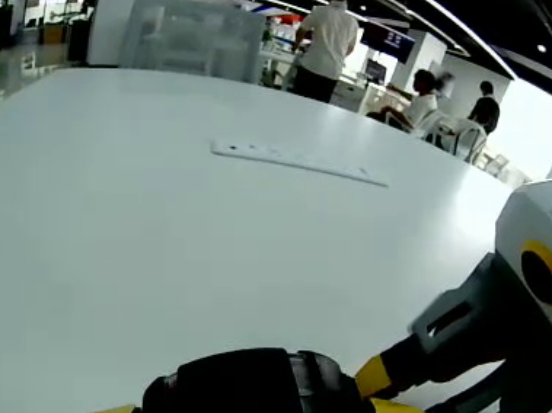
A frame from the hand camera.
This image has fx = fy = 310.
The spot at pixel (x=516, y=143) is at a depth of 150 inches.
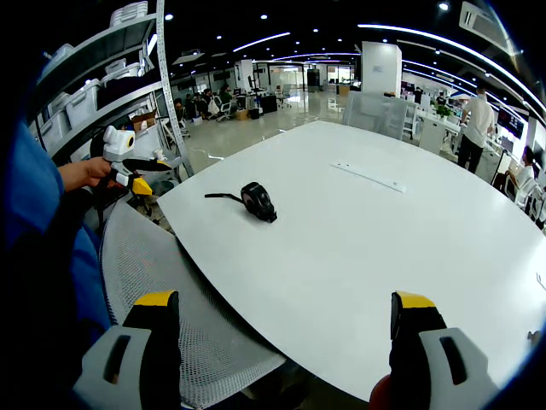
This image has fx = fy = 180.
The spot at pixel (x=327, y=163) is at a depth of 27 inches.
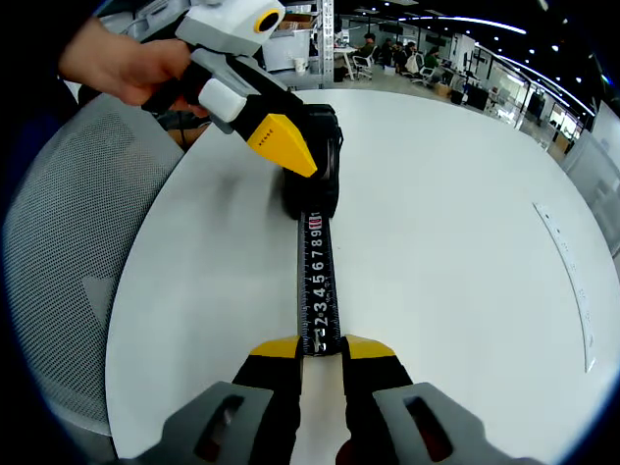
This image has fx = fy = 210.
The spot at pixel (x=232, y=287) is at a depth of 6 inches.
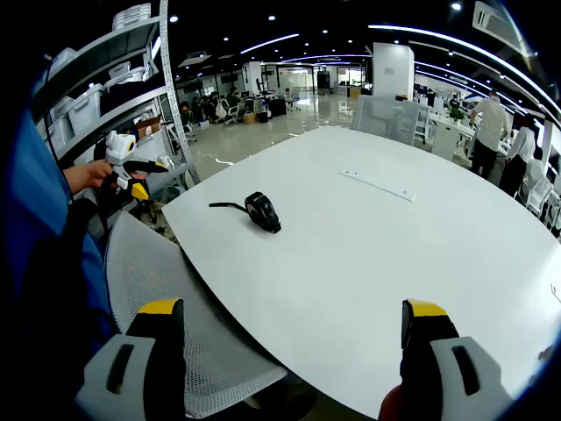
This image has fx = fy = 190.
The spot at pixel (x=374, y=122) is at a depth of 40 inches.
